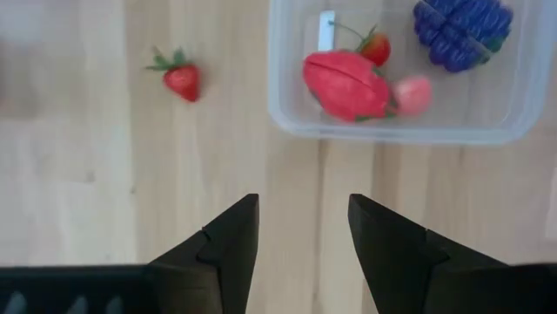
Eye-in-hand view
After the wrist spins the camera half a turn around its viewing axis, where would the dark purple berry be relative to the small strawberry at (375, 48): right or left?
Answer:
left
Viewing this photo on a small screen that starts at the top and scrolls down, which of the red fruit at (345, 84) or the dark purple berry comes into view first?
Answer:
the dark purple berry
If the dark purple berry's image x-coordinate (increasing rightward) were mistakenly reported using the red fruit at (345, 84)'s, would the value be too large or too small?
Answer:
too small
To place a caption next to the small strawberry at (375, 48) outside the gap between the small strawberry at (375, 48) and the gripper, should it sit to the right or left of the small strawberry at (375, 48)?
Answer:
right
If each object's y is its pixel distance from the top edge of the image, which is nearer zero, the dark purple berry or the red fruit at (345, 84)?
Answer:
the dark purple berry
